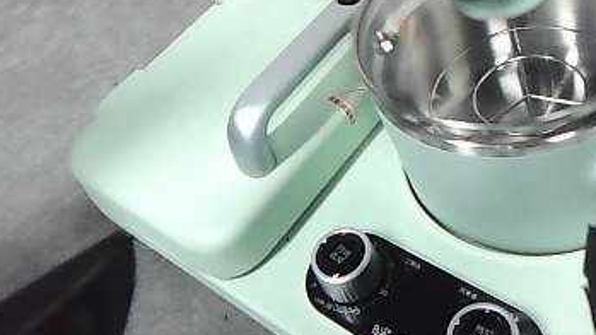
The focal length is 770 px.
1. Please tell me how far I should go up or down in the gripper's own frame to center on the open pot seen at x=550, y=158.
Down: 0.084 m
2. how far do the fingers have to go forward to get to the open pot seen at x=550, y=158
0.192 m
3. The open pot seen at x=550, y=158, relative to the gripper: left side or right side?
Right
